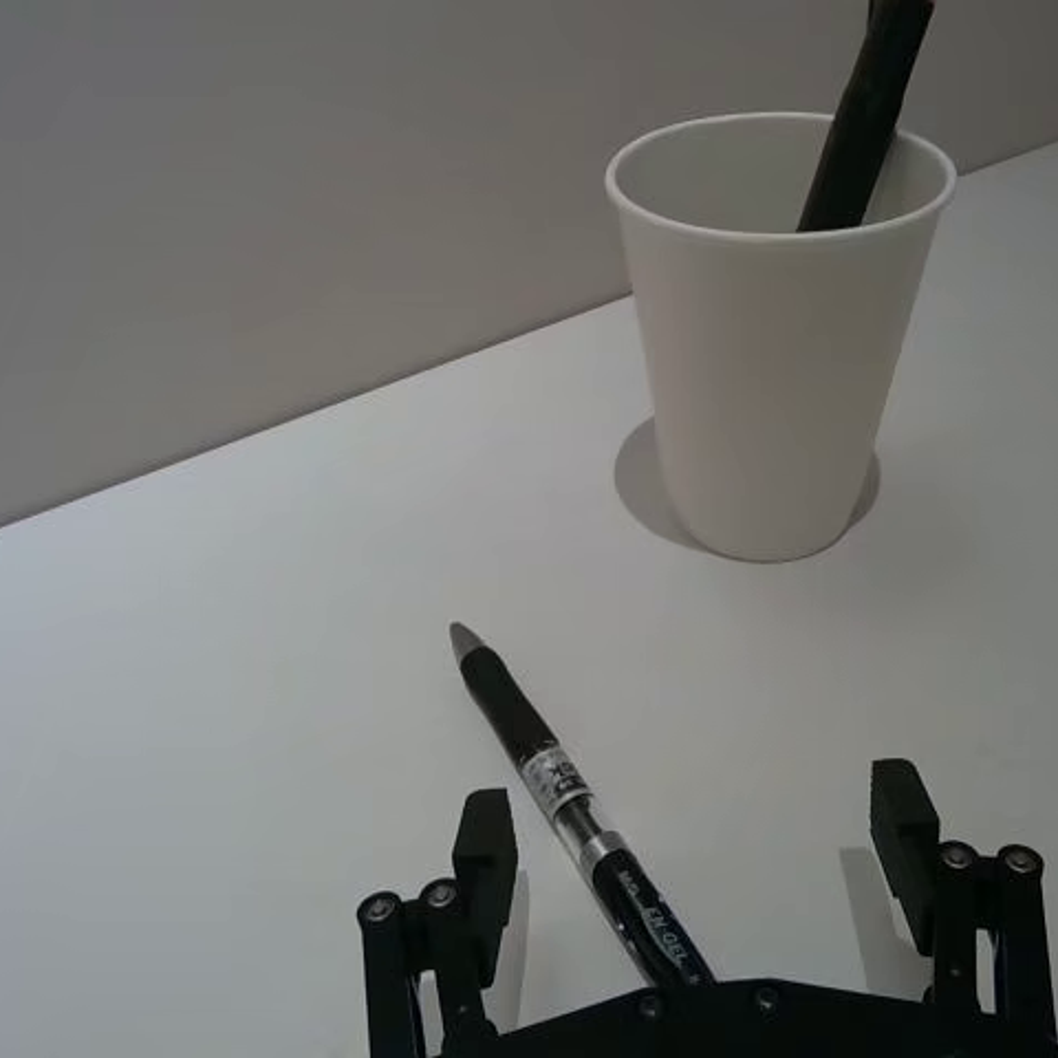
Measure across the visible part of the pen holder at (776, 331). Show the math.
True span ~ 12.5 cm
Opposite edges: (679, 519), (801, 114)
Span in pixels = sqrt((801 - 679)**2 + (519 - 114)**2) = 423 px
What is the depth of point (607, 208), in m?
0.380
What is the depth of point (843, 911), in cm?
19.0
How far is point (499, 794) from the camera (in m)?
0.174
